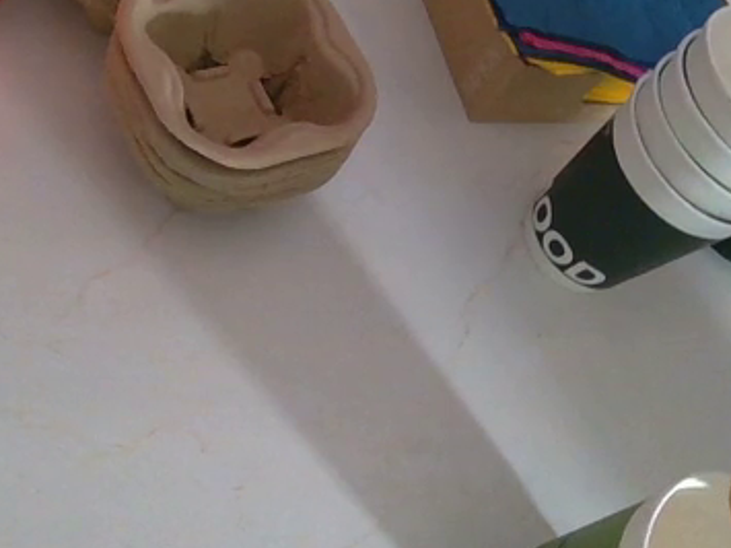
If the robot grabbed at the view's centre and missed the pulp carrier seen at x=244, y=77, on which side of the pulp carrier seen at x=244, y=77 did that attempt land, left or right? Right
If this photo were rotated 180 degrees, would the pulp carrier seen at x=244, y=77 end up right of centre? Yes
